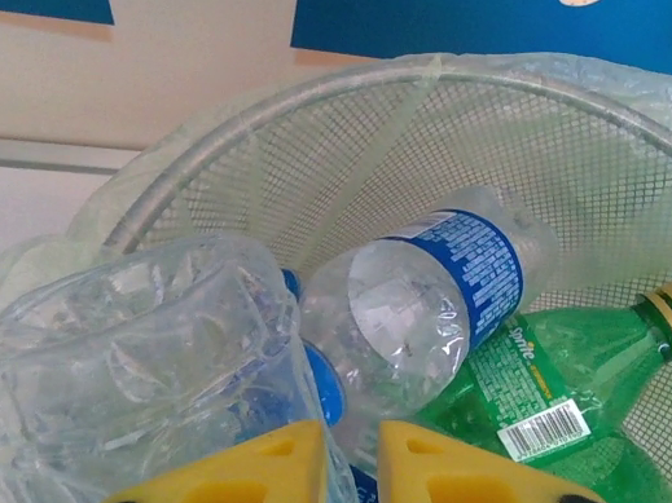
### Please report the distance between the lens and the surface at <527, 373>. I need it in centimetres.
roughly 19.7 cm

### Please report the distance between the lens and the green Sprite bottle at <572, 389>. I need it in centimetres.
roughly 19.2 cm

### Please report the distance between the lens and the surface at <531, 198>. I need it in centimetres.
roughly 22.4 cm

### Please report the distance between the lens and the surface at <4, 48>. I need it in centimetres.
roughly 37.1 cm

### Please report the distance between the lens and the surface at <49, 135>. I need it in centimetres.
roughly 45.1 cm

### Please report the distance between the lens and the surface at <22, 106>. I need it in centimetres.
roughly 42.2 cm

